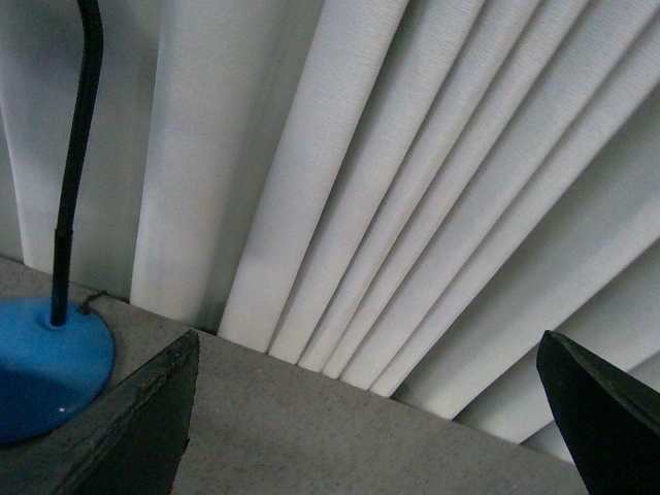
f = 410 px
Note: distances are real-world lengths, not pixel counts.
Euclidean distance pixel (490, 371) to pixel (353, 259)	204mm
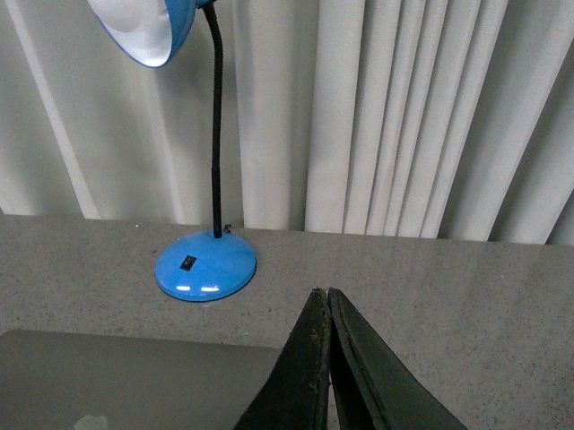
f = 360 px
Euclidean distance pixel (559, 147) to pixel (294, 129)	367mm
